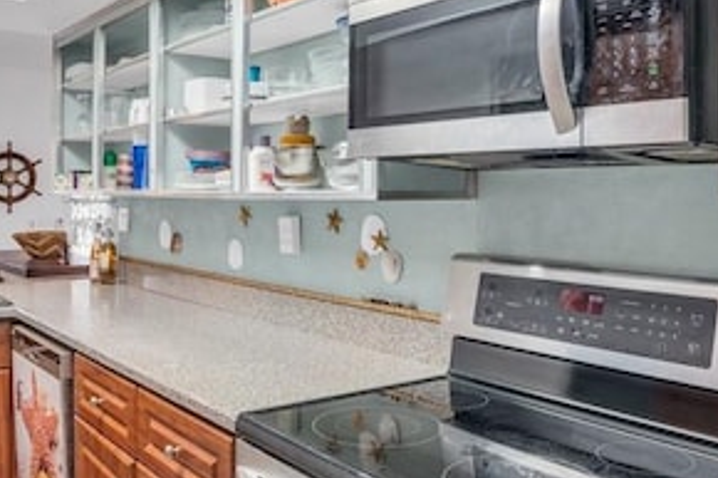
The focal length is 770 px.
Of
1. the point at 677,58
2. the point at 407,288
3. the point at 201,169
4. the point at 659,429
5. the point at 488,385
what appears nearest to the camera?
the point at 677,58

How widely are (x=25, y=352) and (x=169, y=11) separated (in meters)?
1.30

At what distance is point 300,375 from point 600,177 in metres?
0.81

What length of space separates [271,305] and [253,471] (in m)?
1.13

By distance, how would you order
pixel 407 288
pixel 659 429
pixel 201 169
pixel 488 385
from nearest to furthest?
pixel 659 429, pixel 488 385, pixel 407 288, pixel 201 169

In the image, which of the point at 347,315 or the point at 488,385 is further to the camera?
the point at 347,315

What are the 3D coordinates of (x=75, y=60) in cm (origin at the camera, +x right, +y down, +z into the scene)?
(-145, -92, 389)

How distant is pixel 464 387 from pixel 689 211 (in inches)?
23.9

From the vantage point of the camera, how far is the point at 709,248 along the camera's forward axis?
141 cm

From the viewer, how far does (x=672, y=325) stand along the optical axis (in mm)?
1372

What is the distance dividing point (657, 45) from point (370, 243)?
113cm

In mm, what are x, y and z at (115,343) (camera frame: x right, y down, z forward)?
(-674, 284, 2141)

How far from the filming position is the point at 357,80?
5.41 feet

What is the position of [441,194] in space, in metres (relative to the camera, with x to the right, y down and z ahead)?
(0.19, -0.11, 1.81)

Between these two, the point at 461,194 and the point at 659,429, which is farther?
the point at 461,194

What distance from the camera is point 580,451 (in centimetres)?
133

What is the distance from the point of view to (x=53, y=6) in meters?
3.29

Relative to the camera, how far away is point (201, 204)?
301 cm

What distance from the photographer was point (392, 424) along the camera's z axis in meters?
1.47

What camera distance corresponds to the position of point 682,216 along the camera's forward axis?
1.44 meters

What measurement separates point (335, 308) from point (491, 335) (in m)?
0.67

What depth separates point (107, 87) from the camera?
3.28 meters

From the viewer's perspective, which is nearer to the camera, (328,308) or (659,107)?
(659,107)
